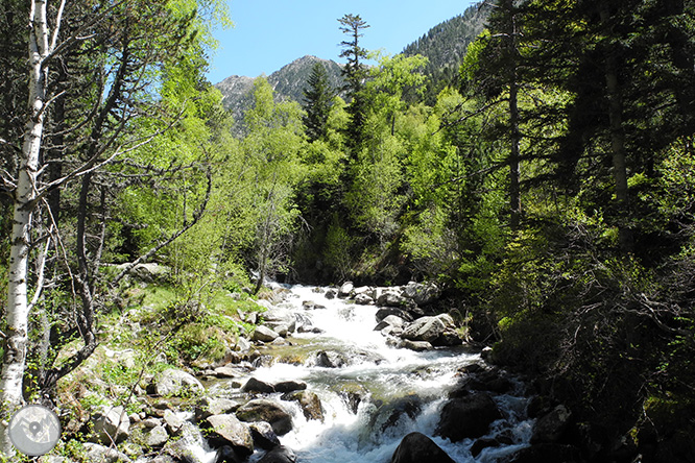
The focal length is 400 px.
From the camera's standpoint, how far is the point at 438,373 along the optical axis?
1162cm

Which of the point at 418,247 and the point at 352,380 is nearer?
the point at 352,380

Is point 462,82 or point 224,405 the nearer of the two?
point 224,405

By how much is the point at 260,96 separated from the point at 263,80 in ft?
5.46

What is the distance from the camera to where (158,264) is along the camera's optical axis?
15258mm

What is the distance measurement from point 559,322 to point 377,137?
2376cm

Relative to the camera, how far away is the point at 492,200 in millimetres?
15164

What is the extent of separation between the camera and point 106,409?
727 cm

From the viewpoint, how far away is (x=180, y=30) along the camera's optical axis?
4.09 m

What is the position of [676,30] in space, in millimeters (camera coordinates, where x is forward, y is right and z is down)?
(6348, 5186, -3164)

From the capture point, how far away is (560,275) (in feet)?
21.8

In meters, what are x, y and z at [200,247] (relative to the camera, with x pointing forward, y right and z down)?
(12.59, -4.58, 0.51)

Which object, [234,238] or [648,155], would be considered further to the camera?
[234,238]

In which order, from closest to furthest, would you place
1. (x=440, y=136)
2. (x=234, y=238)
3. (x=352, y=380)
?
(x=352, y=380) → (x=234, y=238) → (x=440, y=136)

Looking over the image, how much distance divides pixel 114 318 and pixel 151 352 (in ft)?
6.95

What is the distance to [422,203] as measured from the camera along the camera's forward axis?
896 inches

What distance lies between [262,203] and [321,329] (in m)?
6.74

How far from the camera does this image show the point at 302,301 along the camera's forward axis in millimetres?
21703

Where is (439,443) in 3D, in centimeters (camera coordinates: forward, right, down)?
(830, 190, 437)

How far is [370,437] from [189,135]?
10133mm

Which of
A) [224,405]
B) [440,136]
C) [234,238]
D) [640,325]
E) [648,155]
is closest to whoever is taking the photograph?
[640,325]

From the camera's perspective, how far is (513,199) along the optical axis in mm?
11758

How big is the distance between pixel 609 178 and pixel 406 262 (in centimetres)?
1613
